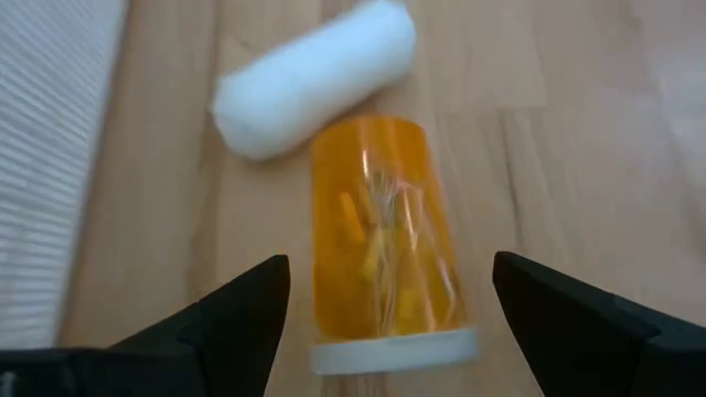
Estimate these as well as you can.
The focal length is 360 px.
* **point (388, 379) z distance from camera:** 10.1 cm
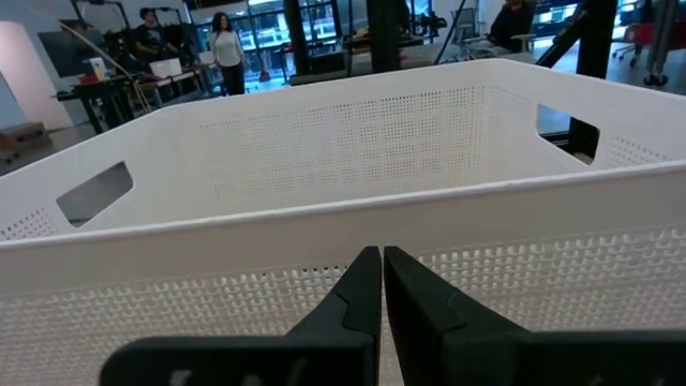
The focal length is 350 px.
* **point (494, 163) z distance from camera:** 36.0 cm
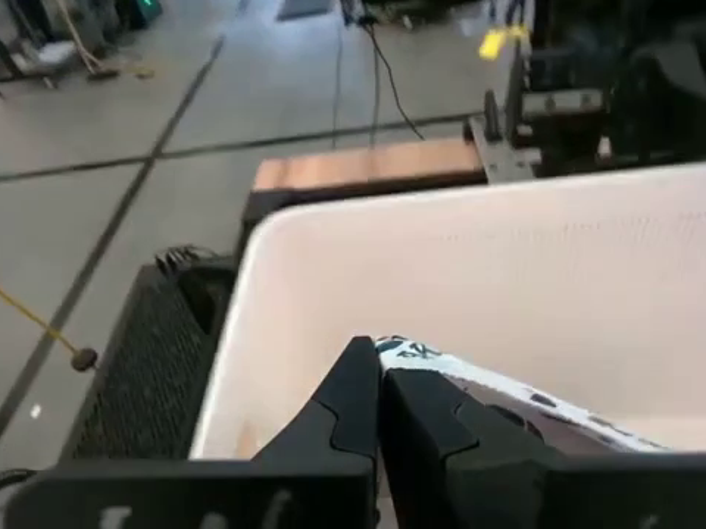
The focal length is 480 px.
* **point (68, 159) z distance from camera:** 242.9 cm
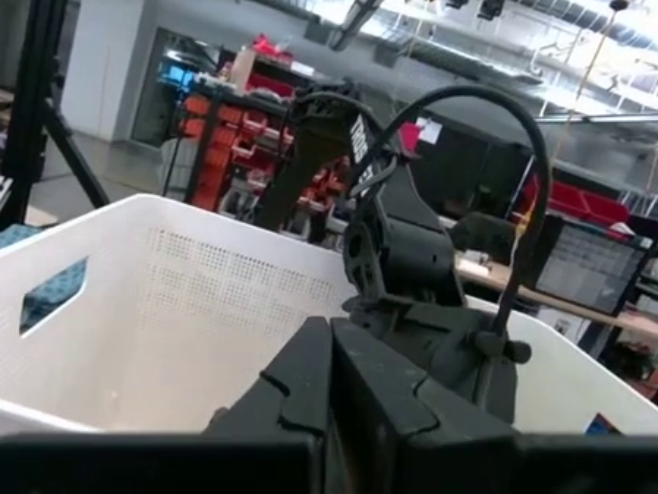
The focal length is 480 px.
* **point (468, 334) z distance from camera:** 28.7 cm
